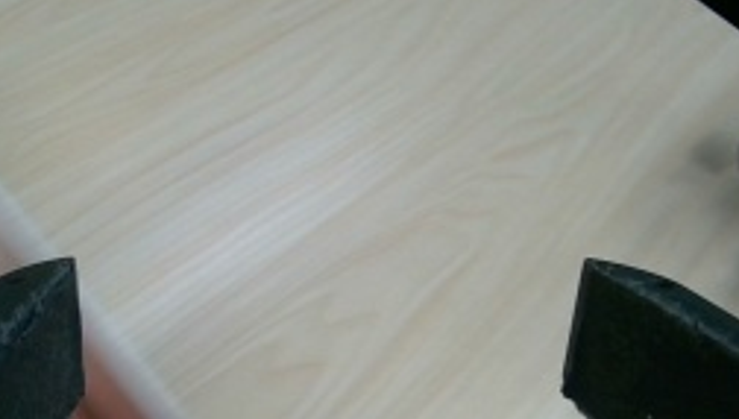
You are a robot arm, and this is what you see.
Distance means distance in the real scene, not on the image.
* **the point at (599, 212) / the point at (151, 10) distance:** 299 millimetres.
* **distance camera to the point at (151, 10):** 384 millimetres.
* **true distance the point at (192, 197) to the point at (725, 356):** 282 millimetres.
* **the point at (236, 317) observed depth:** 297 millimetres.
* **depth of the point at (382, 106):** 399 millimetres.
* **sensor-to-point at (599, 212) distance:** 408 millimetres.
